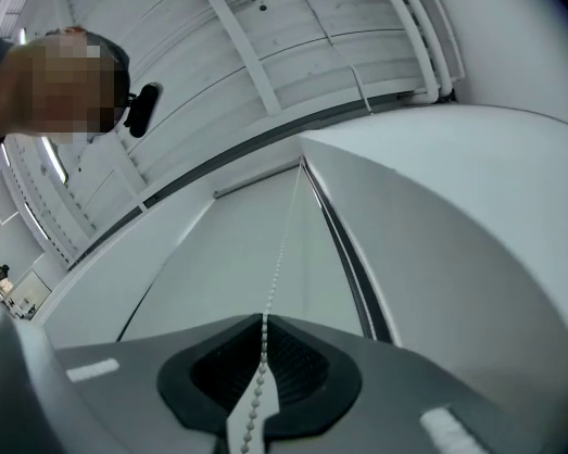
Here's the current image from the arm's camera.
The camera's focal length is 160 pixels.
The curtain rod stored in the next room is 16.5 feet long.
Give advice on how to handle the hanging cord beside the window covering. Grip it lightly but securely and pull smoothly along its length, without jerking it sideways.
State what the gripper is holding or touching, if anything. The gripper appears to be touching or holding the lower part of a white beaded chain.
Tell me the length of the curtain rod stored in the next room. The curtain rod stored in the next room is 16.5 feet long.
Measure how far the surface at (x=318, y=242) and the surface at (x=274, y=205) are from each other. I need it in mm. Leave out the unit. 342
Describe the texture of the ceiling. The ceiling is pale and panelled, with long seams and beams running across it.
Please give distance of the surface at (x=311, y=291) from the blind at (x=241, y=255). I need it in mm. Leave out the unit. 259
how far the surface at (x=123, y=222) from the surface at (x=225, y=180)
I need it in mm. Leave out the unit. 1727
